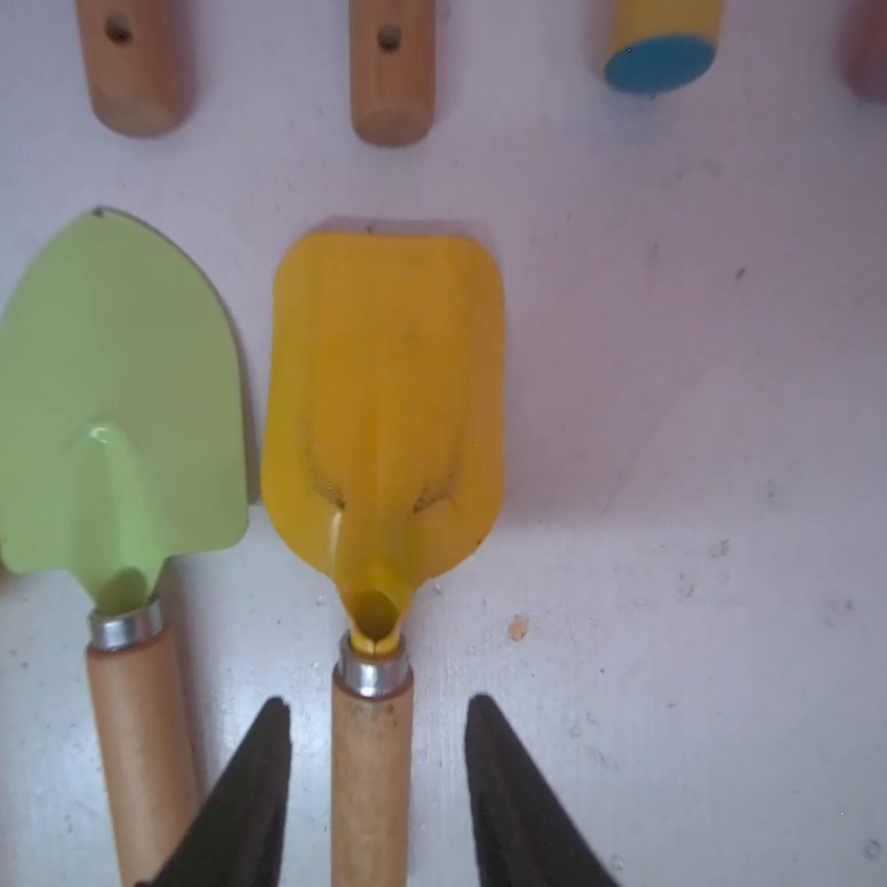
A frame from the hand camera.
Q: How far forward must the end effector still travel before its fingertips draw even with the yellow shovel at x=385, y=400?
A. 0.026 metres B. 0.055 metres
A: B
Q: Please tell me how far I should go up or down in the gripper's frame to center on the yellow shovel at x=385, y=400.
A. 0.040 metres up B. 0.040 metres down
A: A
